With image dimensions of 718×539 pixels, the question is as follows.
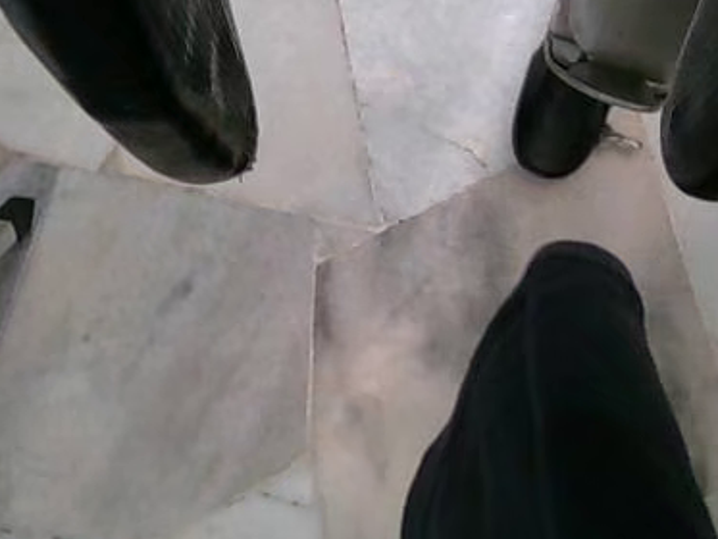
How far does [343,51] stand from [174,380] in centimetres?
30.7

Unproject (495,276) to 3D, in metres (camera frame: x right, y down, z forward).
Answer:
(0.109, 0.005, 0.606)

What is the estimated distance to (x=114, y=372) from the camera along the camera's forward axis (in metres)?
0.674

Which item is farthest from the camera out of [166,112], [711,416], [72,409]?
[72,409]

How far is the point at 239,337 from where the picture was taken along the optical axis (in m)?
0.652

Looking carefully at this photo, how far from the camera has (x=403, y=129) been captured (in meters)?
0.618

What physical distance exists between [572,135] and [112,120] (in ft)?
1.696

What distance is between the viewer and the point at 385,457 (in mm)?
631

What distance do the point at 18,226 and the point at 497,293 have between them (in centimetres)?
40.0

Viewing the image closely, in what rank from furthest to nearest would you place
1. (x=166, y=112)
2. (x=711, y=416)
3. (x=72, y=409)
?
(x=72, y=409) → (x=711, y=416) → (x=166, y=112)

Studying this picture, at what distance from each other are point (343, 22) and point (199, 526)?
1.430 ft

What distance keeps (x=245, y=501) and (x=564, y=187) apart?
369 millimetres

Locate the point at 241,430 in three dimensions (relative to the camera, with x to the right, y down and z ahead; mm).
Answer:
(-96, 133, 655)

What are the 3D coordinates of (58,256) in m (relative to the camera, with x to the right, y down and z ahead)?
(-0.253, -0.011, 0.680)

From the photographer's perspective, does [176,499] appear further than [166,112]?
Yes

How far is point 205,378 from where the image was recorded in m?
0.659

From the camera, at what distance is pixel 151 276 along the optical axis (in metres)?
0.665

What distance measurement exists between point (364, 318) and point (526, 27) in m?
0.268

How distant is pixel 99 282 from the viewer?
0.674m

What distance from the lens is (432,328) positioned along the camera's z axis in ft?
2.031

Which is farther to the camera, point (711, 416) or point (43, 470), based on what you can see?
point (43, 470)

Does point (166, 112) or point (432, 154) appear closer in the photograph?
point (166, 112)

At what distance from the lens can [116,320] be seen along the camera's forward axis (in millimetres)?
672
